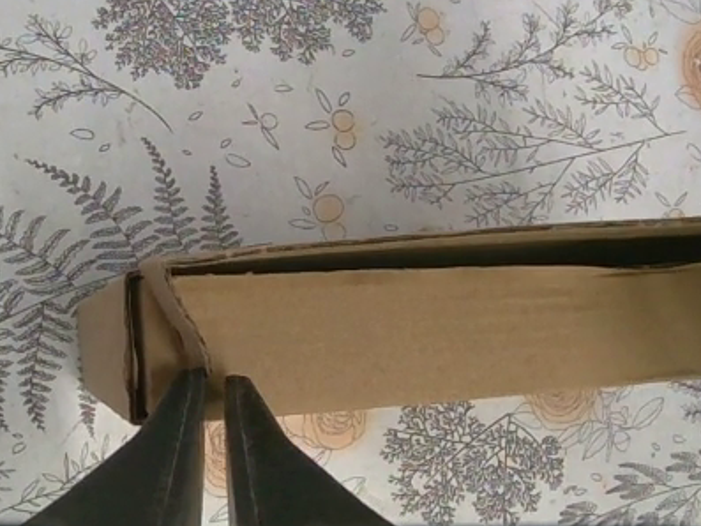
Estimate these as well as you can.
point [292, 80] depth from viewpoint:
31 centimeters
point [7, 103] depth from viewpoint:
26 centimeters
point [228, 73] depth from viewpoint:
30 centimeters
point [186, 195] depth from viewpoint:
29 centimeters
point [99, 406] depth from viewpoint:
27 centimeters
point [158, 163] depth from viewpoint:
28 centimeters
